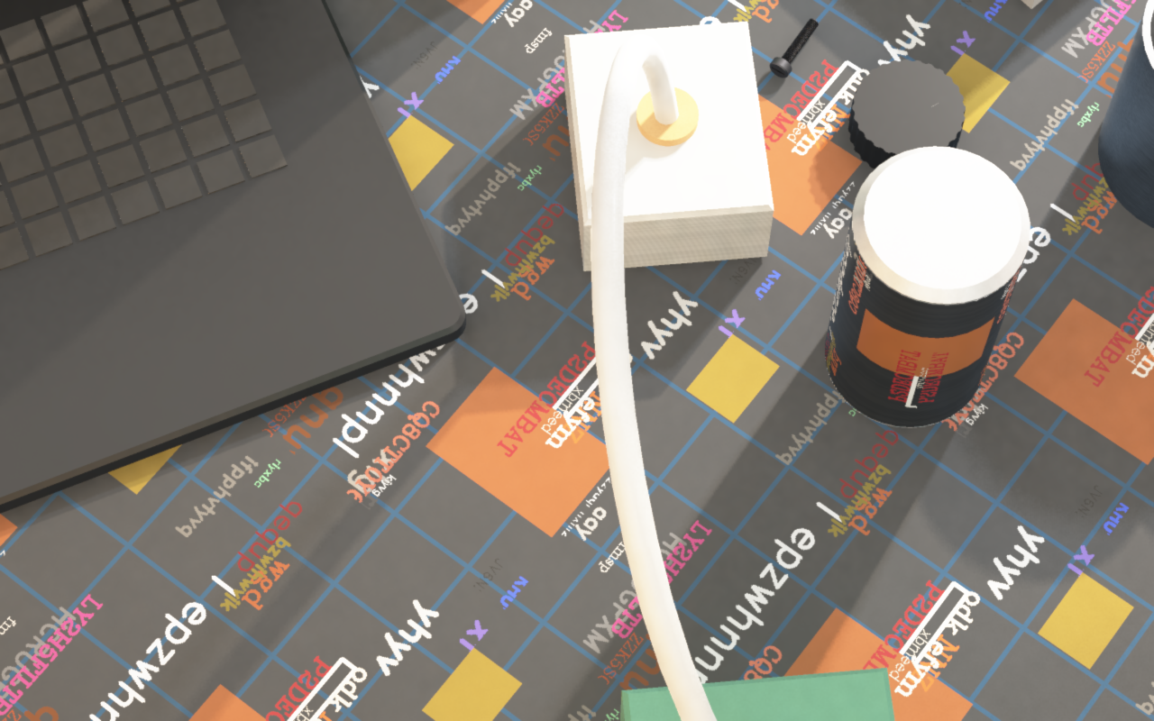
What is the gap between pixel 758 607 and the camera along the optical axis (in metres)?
1.003

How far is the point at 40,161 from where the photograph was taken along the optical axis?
1.073 meters

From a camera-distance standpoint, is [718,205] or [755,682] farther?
[718,205]

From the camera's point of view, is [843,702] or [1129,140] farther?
[1129,140]

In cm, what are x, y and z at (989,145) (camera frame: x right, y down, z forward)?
(17.7, -9.2, 109.1)

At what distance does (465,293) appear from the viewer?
41.78 inches

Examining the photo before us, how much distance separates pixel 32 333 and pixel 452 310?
0.563 ft

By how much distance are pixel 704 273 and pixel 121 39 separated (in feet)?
0.895

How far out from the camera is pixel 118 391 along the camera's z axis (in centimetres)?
102.9

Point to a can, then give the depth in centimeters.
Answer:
[924, 285], 92.6 centimeters

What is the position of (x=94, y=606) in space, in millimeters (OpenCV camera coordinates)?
(-191, 97, 1002)

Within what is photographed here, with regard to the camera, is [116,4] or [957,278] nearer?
[957,278]

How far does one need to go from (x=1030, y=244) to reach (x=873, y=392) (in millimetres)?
113

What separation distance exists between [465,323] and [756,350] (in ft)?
0.397

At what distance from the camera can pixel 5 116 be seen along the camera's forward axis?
108.2 cm

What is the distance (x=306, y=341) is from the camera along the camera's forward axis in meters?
1.038

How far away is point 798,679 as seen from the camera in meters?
0.871

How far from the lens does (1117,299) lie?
1.060 m
